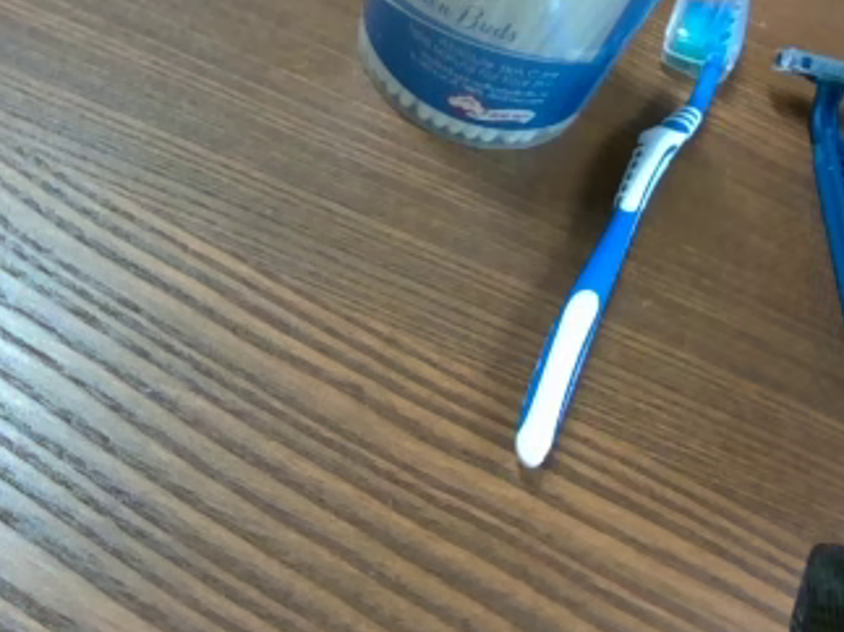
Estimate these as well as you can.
The arm must reach the blue razor at (842, 77), starting from the blue toothbrush at (709, 14); which direction across the image is that, right or left?
=> Right.
If this photo were printed on thin paper and viewed from the back against a light, which side would the blue razor at (842, 77) be on, right or left?
=> Left.
Facing the lens head-on, would the blue toothbrush at (709, 14) be off to your right or left?
=> Left.
